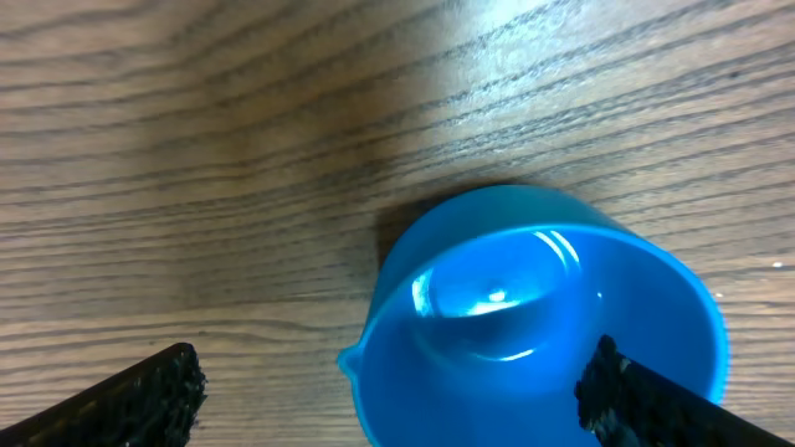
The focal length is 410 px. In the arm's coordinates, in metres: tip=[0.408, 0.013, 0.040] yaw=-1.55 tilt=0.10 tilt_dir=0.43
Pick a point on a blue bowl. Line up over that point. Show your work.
Blue bowl: at (517, 277)
Going straight down, the gripper lands at: (397, 334)
Gap right in the image ≈ 0.039 m
Gap up in the image ≈ 0.001 m
Image right, in the arm's axes = (cos(yaw), sin(yaw)) = (cos(-1.55), sin(-1.55)) = (0.021, -1.000)
Image up, in the arm's axes = (-sin(yaw), cos(yaw)) = (1.000, 0.021)
Move = gap right × image right + gap up × image up = 0.039 × (0.021, -1.000) + 0.001 × (1.000, 0.021) = (0.002, -0.039) m
Target = tip + move = (0.408, 0.013) + (0.002, -0.039) = (0.410, -0.026) m
Distance to move = √(0.002² + (-0.039)²) = 0.039 m
Already lined up (within 0.02 m)? 0.039 ≥ 0.02, so no
